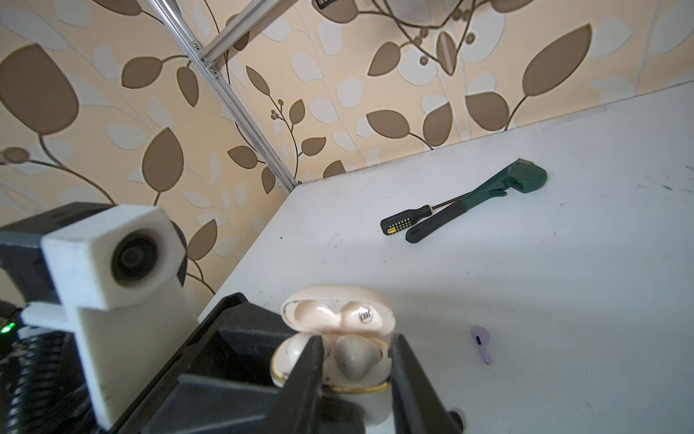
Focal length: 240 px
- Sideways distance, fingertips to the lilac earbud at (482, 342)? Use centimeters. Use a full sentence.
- The left/right displacement of the lilac earbud at (482, 342) relative to the tool tip is 13.5 centimeters to the right.
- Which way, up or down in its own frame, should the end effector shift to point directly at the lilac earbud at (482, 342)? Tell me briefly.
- It's down.
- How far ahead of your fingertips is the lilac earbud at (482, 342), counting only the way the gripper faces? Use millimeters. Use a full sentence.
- Only counting the approach direction, the lilac earbud at (482, 342) is forward of the fingertip plane by 108 millimeters.
